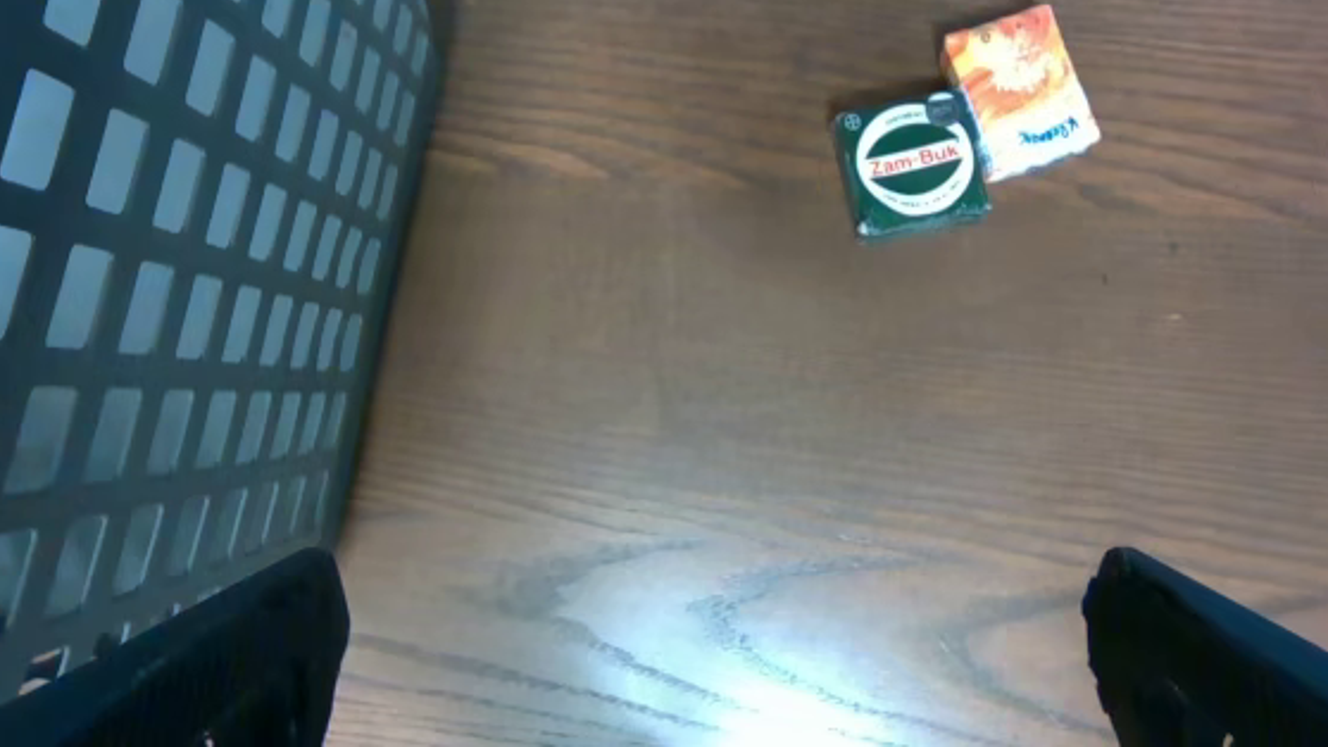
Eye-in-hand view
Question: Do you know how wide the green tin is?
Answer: 0.066 metres

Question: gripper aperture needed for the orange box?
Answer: 0.049 metres

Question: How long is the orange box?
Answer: 0.074 metres

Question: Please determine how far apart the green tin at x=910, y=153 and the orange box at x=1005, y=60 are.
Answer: 0.065 metres

